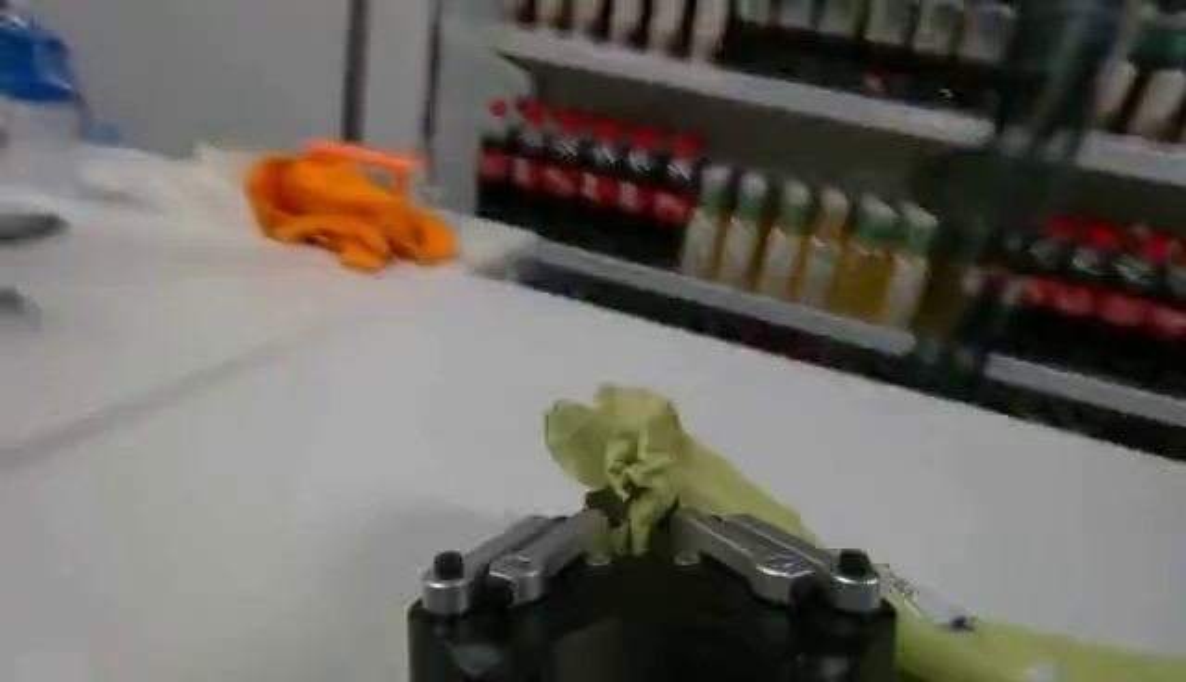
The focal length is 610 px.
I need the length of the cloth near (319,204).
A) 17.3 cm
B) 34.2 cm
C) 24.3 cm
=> C
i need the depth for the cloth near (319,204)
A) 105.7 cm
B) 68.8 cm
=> B
